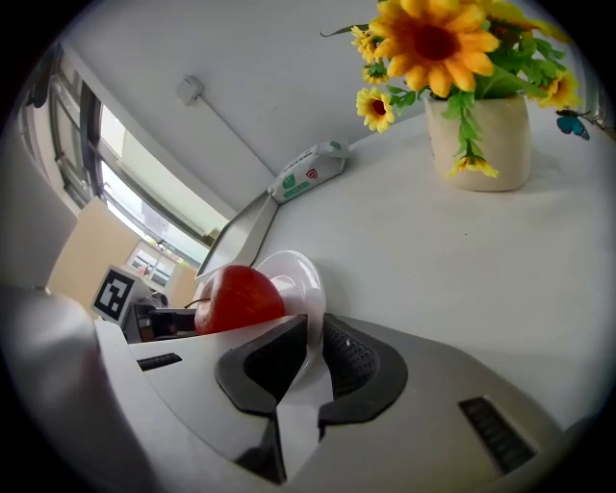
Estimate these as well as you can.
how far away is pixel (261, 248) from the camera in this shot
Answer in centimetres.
27 centimetres
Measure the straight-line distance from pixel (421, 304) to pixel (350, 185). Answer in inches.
7 inches
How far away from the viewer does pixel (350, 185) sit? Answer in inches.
8 inches
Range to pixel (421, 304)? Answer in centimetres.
8 centimetres
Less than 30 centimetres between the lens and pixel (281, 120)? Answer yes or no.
No
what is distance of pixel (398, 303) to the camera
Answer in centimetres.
9 centimetres
